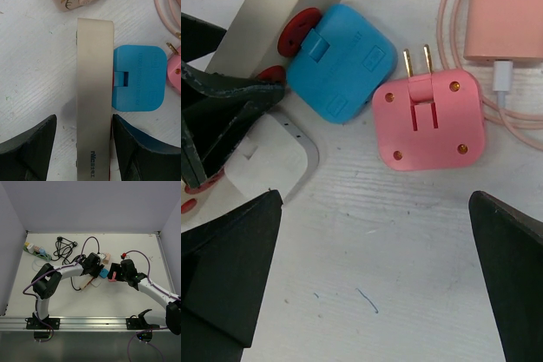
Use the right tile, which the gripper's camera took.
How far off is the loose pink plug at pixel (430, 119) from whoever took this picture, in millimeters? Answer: 201 millimetres
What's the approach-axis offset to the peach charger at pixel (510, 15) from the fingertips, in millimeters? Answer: 82 millimetres
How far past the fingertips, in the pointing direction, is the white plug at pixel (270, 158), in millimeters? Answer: 77 millimetres
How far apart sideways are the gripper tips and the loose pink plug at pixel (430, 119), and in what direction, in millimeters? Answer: right 32 millimetres
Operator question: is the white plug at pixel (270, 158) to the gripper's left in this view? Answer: yep
